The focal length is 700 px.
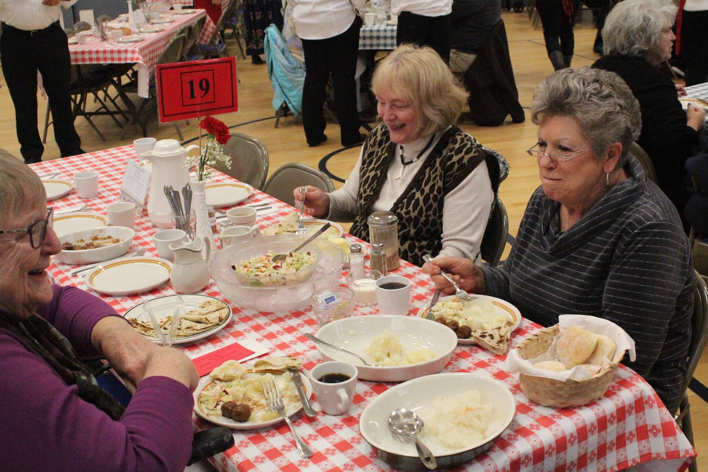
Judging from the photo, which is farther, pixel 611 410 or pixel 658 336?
pixel 658 336

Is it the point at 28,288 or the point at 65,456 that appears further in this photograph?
the point at 28,288

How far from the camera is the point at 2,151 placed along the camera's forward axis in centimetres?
124

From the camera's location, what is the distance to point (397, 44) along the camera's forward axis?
6.33 m

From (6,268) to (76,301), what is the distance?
0.52m

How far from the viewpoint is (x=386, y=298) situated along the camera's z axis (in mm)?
1886

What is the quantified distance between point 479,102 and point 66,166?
442 cm

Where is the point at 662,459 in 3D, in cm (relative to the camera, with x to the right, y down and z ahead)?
(68, 49, 152)

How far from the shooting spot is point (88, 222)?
273 cm

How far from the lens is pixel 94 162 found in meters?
3.57

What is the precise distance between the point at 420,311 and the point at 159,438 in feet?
2.89

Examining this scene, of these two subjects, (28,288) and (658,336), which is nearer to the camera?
(28,288)

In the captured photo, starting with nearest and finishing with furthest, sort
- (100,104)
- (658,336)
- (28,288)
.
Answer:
(28,288) → (658,336) → (100,104)

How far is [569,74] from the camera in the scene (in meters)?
1.91

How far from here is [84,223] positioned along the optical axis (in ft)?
8.95

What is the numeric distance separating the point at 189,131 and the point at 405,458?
22.1 ft

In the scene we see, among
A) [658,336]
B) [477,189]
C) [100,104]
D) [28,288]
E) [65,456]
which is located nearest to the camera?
[65,456]

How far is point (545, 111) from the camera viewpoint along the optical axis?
1934 millimetres

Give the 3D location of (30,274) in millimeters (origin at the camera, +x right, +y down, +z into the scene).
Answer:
(-623, 75, 1344)

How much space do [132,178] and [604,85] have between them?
6.23ft

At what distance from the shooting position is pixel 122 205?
2.67 metres

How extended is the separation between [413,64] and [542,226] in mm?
858

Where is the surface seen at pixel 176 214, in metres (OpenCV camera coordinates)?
(-0.63, -0.08, 2.46)
